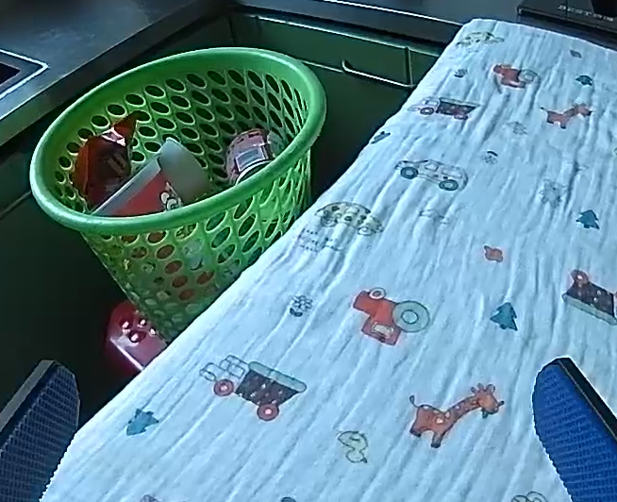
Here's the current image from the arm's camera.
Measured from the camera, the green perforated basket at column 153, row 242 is 0.430 metres away.
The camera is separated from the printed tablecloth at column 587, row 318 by 0.303 metres.
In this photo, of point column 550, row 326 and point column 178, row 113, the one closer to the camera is point column 550, row 326.
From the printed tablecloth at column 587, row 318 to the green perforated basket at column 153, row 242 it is 0.307 metres.
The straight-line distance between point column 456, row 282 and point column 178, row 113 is 0.394 metres.
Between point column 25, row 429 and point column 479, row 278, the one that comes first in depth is point column 25, row 429.
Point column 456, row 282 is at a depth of 0.339 metres.
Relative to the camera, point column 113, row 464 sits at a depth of 0.284 metres.
